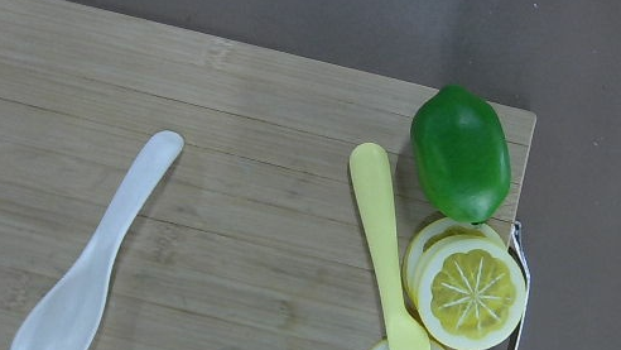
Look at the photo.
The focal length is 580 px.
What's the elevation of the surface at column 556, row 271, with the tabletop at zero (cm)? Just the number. 0.0
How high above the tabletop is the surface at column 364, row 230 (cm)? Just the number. 2.0
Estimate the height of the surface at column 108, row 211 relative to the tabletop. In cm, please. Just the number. 2.8
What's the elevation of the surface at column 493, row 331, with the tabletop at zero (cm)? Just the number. 3.0
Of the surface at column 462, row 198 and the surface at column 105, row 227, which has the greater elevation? surface at column 462, row 198
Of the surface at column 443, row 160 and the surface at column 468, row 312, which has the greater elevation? surface at column 443, row 160
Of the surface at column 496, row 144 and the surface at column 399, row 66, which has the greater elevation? surface at column 496, row 144
